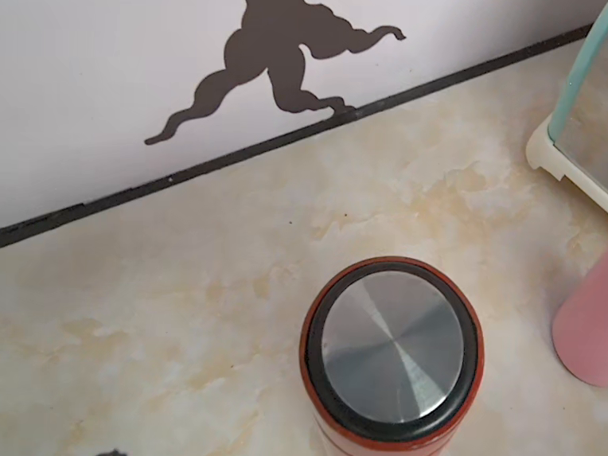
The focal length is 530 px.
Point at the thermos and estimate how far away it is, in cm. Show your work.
Position in the image: (391, 379)
Edges: (312, 404), (483, 351)
Span in pixels = sqrt((483 - 312)^2 + (404 - 351)^2) = 179 px
Actual span ≈ 5.9 cm
Depth = focal length * actual span / span in pixels = 530 * 5.9 / 179 = 17.5 cm
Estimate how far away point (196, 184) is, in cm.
46.6
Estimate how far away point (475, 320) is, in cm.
18.6
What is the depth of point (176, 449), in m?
0.358
